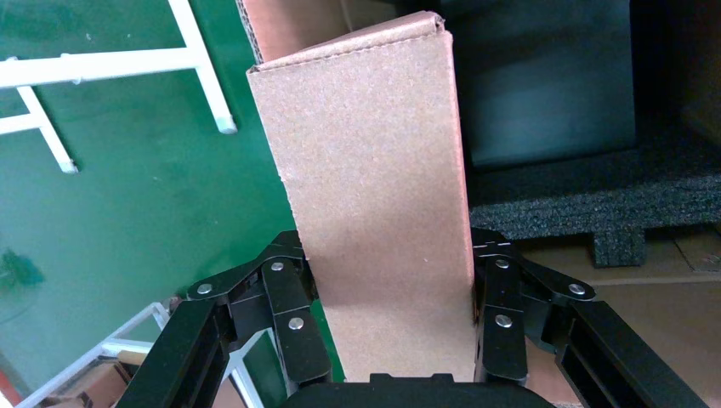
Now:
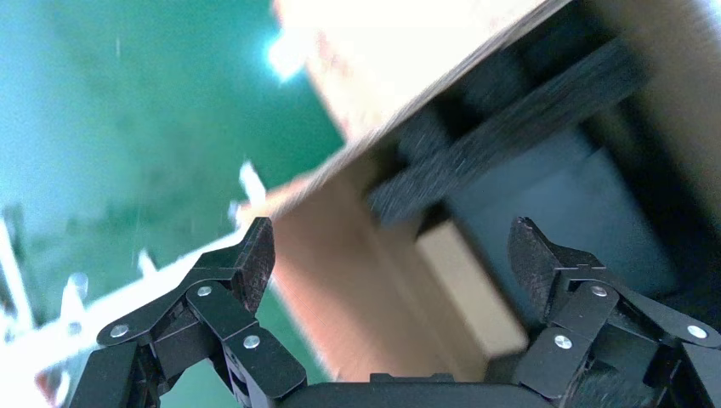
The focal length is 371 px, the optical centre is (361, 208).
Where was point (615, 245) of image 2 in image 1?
[598, 91]
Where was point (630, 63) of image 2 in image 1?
out of view
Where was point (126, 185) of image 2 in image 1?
out of view
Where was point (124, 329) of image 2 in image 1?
on the gripper
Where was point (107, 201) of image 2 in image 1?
out of view
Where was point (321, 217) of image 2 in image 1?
out of view
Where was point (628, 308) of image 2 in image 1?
on the gripper
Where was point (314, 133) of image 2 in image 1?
out of view
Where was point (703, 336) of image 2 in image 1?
on the gripper
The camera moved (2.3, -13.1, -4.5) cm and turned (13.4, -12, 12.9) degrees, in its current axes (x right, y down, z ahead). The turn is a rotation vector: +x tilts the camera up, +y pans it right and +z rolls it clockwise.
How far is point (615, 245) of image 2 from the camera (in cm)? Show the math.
Same point in image 1: (598, 91)
Lens distortion: small
With the camera's turn undone = (598, 91) rotated by (-13.4, 12, -12.9) degrees = (676, 107)
Parallax in y = 107 - 245 = -138 px
Pixels from centre = 107 - 208 = -101 px
Depth = (focal length × move down - pixels from centre × move ahead) / parallax = (371 × (-13.1) - (-101) × (-4.5)) / (-138) = (-4860.1 - 454.5) / (-138) = -5314.6 / (-138) = 38.5 cm
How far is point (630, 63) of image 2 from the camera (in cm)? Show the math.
Same point in image 1: out of view, so can't triangulate
Depth by eye ≈ 26.4 cm
